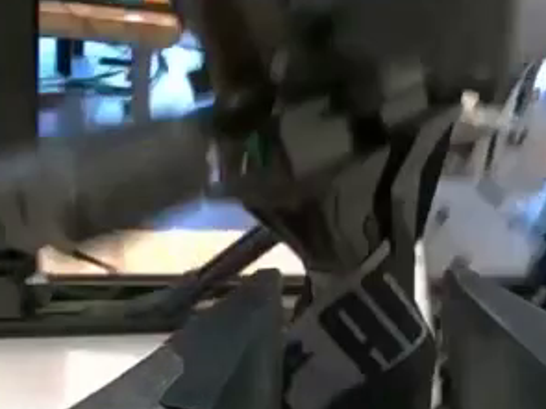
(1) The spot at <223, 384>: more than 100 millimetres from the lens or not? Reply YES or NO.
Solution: NO
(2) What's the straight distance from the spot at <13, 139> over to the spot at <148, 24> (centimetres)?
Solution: 146.8 centimetres
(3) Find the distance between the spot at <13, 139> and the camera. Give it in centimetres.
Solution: 42.6 centimetres
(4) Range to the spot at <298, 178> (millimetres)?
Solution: 158 millimetres
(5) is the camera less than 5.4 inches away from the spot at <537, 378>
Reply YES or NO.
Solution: YES
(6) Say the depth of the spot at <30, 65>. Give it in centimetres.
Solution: 40.6 centimetres
